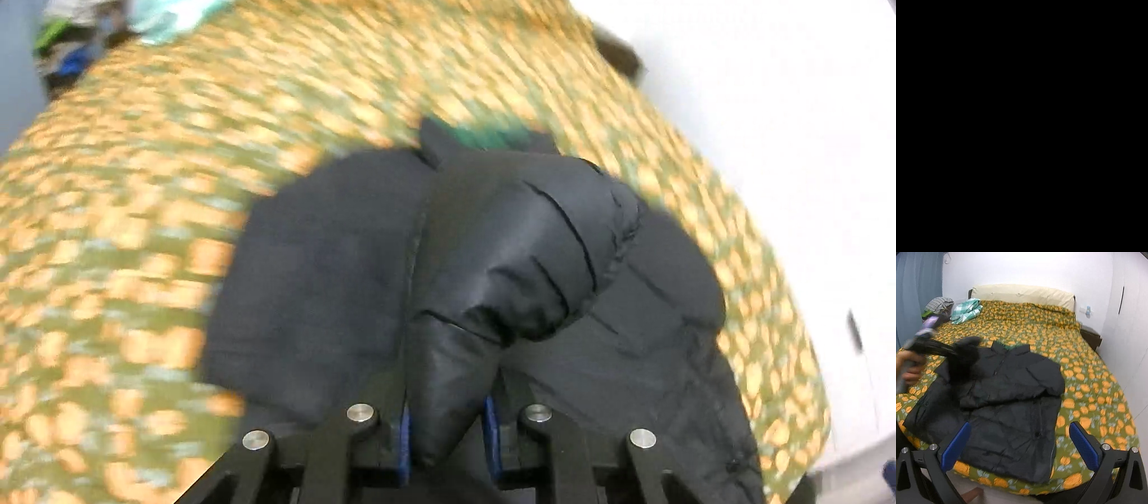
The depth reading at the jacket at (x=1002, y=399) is 0.34 m.
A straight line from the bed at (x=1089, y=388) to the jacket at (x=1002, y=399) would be 0.38 m long.
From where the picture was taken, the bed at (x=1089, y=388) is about 0.47 m away.
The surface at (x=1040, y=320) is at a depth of 1.25 m.
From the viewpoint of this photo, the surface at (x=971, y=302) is 1.30 m away.
